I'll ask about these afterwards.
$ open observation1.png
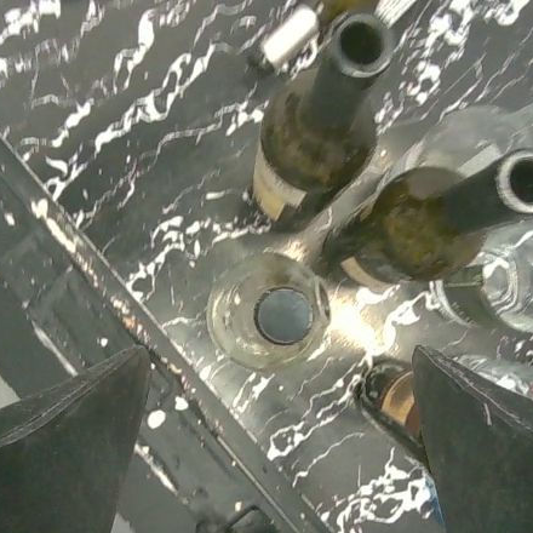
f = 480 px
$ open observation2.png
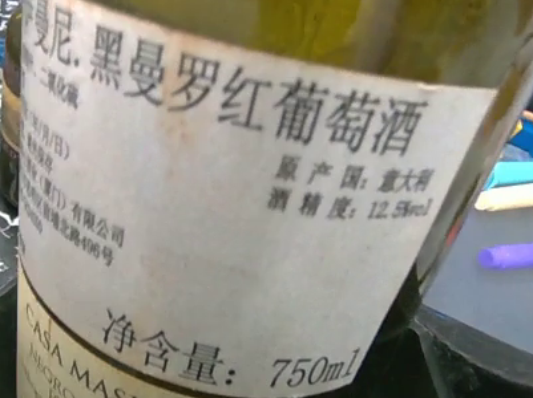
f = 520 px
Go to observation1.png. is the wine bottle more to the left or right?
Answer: right
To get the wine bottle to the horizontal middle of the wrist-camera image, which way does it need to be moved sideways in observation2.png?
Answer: right
